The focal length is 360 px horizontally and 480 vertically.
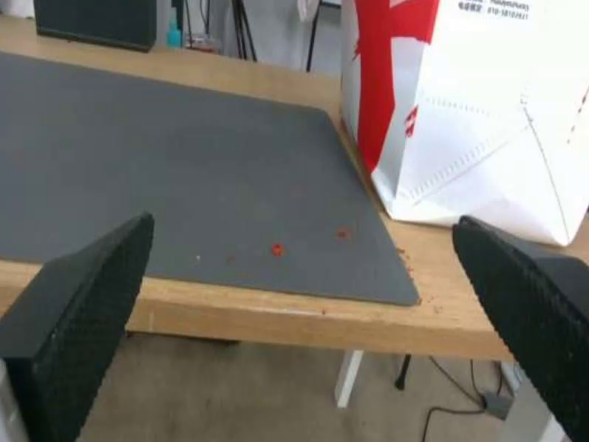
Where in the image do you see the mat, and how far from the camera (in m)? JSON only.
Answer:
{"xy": [102, 138], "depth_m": 0.368}

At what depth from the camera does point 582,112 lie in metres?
0.332

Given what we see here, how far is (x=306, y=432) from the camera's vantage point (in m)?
1.142

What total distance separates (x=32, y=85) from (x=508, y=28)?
1.735ft

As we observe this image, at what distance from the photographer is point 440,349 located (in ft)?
0.844

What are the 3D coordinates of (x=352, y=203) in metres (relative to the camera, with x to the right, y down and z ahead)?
(0.058, -0.013, 0.368)

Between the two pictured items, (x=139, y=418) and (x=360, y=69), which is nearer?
(x=360, y=69)

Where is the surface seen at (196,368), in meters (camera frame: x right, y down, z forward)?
(-0.338, 0.382, 1.213)

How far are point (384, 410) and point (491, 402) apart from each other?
1.518 ft

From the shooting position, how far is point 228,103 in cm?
54.3

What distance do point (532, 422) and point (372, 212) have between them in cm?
35.5

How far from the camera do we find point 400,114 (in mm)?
343

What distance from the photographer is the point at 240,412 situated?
1138 millimetres

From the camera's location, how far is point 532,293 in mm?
89

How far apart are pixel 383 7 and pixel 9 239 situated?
33.8cm

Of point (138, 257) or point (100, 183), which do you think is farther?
point (100, 183)

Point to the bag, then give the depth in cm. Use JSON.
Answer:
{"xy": [501, 85], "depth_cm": 32.1}

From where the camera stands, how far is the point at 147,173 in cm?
33.4

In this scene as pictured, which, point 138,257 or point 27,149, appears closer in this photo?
point 138,257
